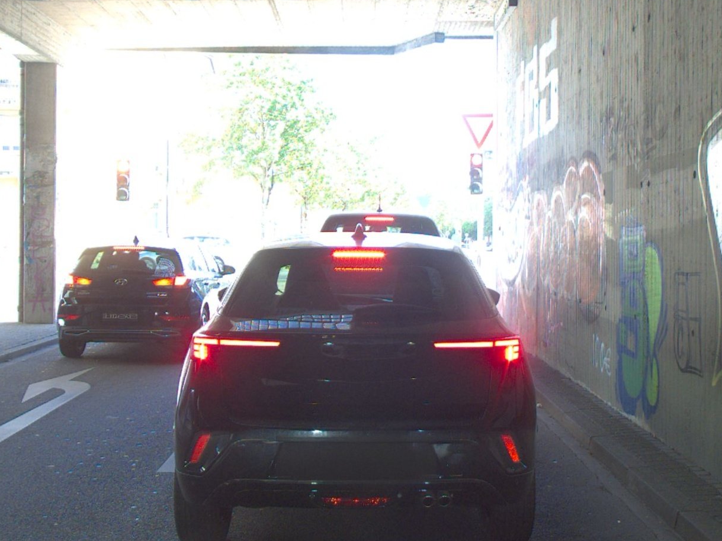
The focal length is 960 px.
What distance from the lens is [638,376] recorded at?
25.2 ft

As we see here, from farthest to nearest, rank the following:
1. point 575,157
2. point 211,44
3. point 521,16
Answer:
point 211,44, point 521,16, point 575,157

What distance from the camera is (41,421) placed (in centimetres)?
802

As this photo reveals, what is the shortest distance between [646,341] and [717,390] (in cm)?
146

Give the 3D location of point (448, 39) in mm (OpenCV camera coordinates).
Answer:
(1541, -3869, 16639)

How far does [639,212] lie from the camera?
767cm

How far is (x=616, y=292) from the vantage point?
8.30 m

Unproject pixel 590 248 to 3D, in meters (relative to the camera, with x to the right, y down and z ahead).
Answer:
(2.23, -0.20, 9.23)

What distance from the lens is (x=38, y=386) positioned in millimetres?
9769

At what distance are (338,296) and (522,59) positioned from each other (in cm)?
849

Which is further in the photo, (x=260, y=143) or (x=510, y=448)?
(x=260, y=143)

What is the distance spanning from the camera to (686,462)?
20.4ft

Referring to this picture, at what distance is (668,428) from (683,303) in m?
0.91

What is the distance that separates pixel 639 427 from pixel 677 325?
107cm

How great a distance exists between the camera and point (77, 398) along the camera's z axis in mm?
9138

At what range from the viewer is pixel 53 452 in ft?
22.7

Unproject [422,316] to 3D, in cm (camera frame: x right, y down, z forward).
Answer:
(28, 20, 440)

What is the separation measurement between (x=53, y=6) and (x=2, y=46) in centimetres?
93

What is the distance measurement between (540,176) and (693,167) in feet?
18.1

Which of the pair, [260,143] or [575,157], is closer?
[575,157]

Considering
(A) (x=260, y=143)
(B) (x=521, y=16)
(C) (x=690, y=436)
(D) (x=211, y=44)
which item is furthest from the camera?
(A) (x=260, y=143)

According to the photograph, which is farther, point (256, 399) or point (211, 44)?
point (211, 44)

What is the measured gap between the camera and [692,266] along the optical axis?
638 cm
